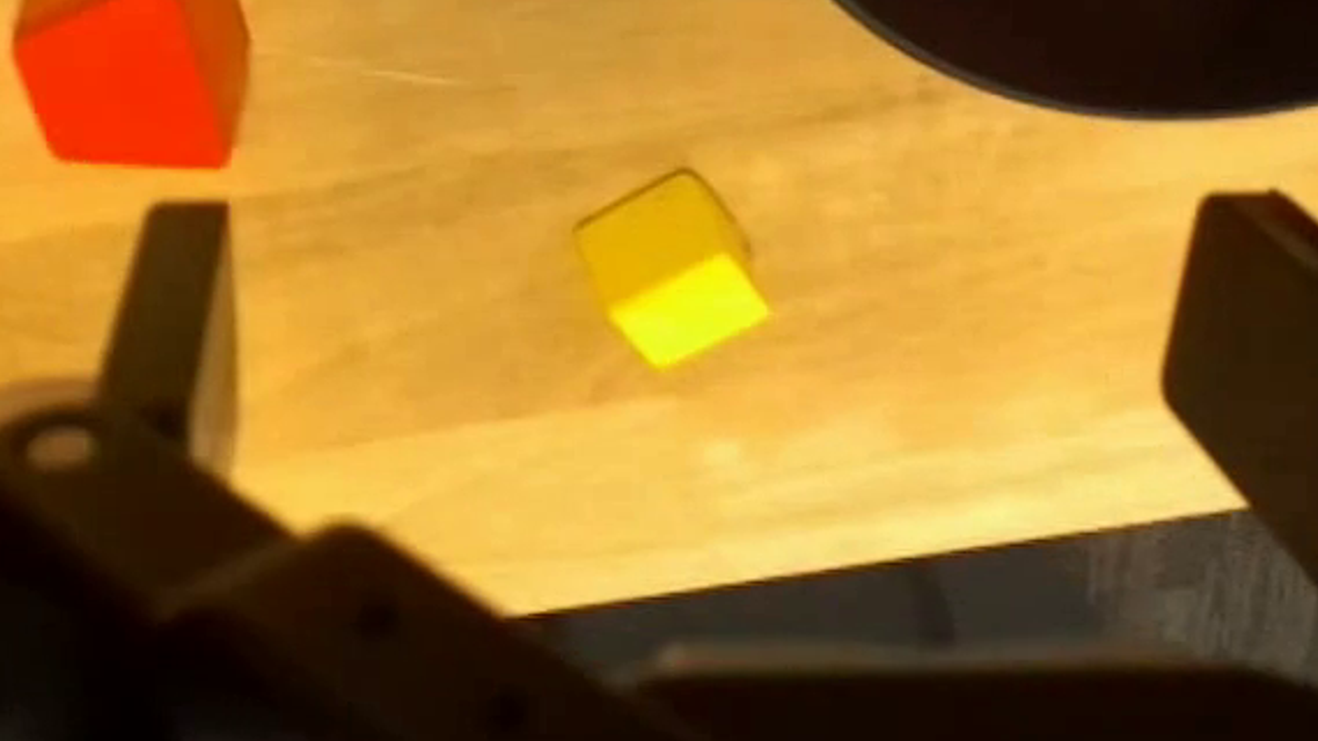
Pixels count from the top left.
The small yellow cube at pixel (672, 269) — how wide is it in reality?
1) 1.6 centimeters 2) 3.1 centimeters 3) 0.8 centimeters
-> 2
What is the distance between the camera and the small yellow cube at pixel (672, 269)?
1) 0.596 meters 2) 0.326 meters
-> 2
